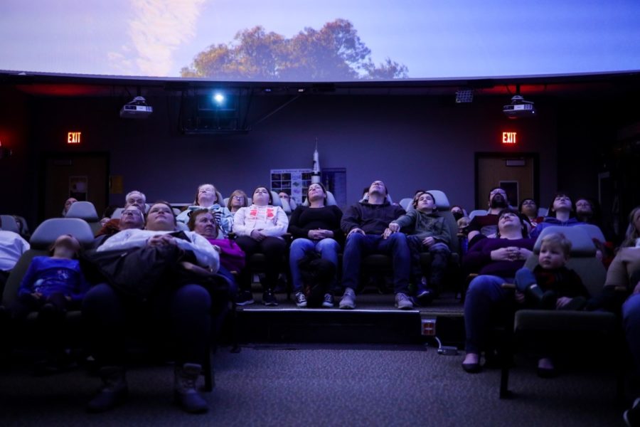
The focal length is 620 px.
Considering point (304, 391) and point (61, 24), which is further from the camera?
point (61, 24)

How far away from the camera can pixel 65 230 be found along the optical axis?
3.66 m

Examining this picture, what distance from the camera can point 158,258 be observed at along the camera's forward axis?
2.77 meters

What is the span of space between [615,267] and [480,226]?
2014mm

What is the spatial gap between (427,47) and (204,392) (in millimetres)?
5501

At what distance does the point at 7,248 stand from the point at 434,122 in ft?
21.7

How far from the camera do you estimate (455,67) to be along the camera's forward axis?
7582mm

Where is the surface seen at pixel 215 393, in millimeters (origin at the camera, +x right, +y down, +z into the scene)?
(-514, 879, 3035)

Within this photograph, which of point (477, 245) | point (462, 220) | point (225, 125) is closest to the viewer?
point (477, 245)

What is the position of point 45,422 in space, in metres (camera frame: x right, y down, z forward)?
(-1.14, 0.87, 2.57)

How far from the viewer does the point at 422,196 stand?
530 cm

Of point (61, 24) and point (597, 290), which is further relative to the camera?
point (61, 24)

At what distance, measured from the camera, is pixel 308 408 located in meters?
2.77

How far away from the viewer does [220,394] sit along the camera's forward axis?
3.01 m

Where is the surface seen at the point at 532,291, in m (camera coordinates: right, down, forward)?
(1.06, 0.39, 3.10)

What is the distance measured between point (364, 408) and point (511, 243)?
189 centimetres

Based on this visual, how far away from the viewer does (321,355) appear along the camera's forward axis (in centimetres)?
384

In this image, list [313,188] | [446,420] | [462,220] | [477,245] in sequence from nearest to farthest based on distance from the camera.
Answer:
[446,420] → [477,245] → [313,188] → [462,220]

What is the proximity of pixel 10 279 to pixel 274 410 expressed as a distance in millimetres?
1728

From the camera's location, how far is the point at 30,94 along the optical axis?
9.09 metres

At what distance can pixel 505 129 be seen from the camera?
924 centimetres

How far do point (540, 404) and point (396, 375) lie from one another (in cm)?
80
